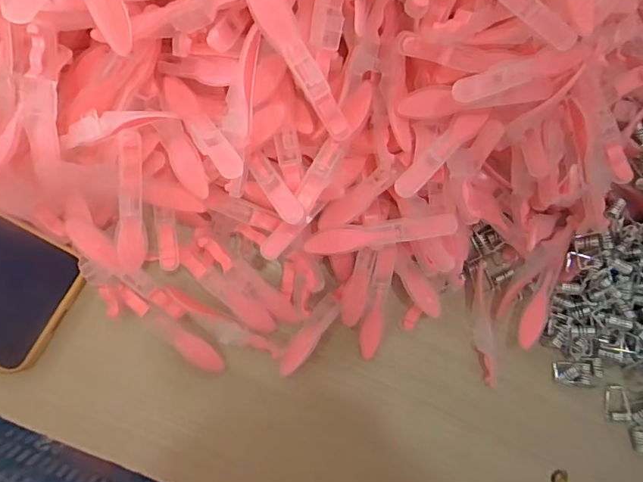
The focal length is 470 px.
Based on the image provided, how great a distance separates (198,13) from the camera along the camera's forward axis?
0.666ft

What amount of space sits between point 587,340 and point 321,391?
0.171 meters

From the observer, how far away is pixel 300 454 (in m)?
0.296

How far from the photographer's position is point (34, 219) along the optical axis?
0.251 meters

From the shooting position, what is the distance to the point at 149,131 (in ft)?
0.777

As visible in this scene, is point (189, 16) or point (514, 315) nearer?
point (189, 16)

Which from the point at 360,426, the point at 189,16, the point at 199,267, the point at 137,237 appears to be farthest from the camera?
the point at 360,426

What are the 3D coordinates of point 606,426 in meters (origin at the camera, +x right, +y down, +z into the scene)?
(0.192, 0.125, 0.314)

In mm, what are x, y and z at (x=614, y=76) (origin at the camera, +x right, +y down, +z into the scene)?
(171, -96, 260)

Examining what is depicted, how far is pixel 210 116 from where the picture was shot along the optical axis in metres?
0.221

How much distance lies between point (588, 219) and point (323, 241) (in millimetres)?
157

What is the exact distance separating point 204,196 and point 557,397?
0.851 ft

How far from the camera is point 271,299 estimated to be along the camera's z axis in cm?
28.2

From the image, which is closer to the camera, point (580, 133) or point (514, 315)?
point (580, 133)

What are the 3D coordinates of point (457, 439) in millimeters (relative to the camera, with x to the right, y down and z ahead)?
(88, 128, 306)

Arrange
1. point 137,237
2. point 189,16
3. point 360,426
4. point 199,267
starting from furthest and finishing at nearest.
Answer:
point 360,426 → point 199,267 → point 137,237 → point 189,16

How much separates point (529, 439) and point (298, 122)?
0.254 m

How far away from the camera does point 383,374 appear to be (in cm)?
29.9

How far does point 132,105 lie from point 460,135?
16.7 centimetres

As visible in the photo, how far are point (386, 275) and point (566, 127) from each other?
13.1 centimetres

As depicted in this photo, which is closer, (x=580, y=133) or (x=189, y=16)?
(x=189, y=16)

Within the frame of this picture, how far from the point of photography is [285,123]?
233mm

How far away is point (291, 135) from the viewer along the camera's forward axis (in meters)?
0.235
